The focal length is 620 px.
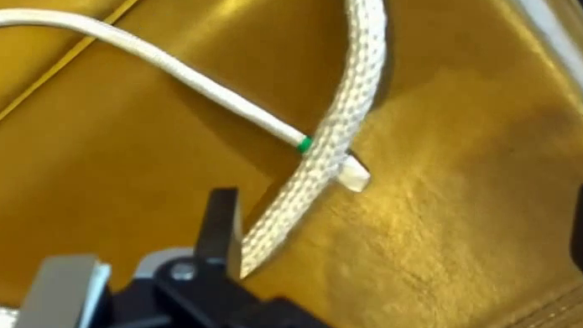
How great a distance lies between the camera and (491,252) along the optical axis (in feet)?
0.877

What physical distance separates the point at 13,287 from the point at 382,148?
187 millimetres

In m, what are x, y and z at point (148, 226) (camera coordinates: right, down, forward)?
(-0.065, 0.029, 0.283)

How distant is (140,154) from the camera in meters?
0.281

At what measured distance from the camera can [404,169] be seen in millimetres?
269

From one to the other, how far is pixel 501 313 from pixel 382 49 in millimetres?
126

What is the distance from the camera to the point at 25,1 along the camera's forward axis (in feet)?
0.914

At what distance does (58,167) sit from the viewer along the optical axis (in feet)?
0.943

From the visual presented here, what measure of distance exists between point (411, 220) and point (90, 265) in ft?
0.584

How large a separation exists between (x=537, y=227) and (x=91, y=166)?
200 millimetres

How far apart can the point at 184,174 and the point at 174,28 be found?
6.6 centimetres

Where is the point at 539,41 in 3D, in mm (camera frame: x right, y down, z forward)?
(106, -52, 259)

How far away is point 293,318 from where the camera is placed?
3.78 inches

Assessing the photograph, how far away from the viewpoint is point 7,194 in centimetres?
29.3

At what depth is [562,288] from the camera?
0.267 metres

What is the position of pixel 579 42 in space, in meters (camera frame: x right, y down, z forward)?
(0.125, -0.053, 0.264)

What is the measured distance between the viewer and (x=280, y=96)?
270 millimetres

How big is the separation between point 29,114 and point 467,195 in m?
0.203
